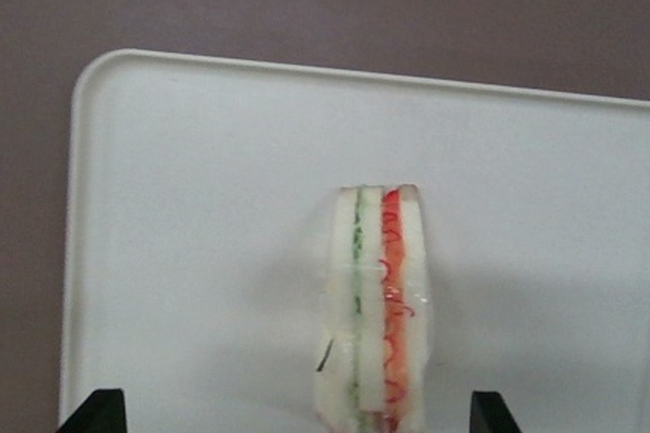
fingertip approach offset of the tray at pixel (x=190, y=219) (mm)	196
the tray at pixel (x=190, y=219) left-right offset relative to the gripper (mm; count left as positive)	81
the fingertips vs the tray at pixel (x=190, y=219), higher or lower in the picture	lower
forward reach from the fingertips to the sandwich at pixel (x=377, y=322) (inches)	5.1
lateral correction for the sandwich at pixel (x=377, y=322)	right
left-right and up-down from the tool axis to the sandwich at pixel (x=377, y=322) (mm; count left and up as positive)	-29, -25
